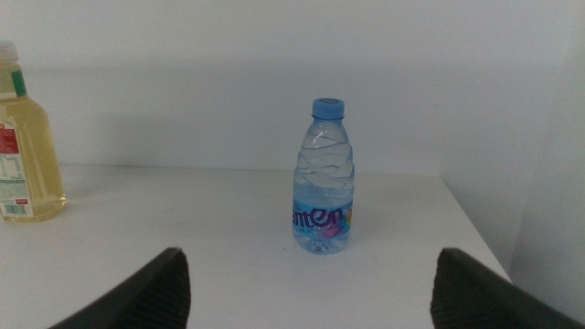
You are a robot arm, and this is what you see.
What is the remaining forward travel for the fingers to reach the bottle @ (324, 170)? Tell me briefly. About 299 mm, forward only.
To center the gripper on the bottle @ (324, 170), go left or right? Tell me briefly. Right, judging by the image.
